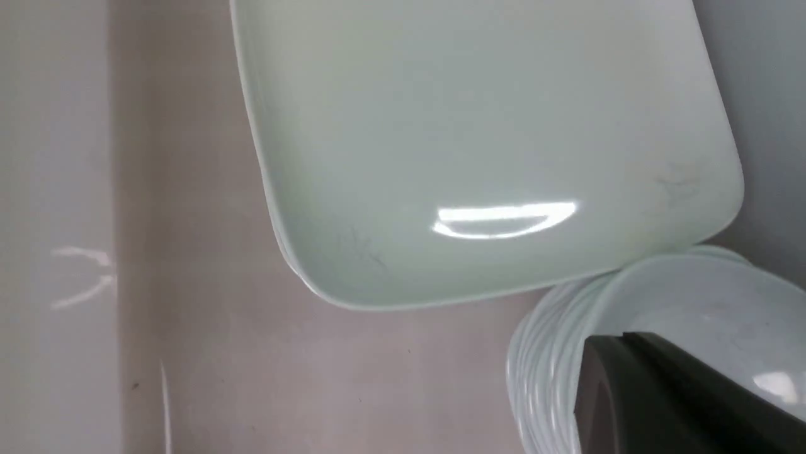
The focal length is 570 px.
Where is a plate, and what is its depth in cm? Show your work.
Position in the image: (478, 145)
Edges: (258, 155), (737, 155)
Span in pixels = 737 - 258 = 479 px
Real span ≈ 23.7 cm
Depth = focal length * real span / span in pixels = 570 * 23.7 / 479 = 28.2 cm
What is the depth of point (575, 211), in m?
0.29
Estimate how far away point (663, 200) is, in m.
0.29
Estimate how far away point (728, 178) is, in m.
0.29
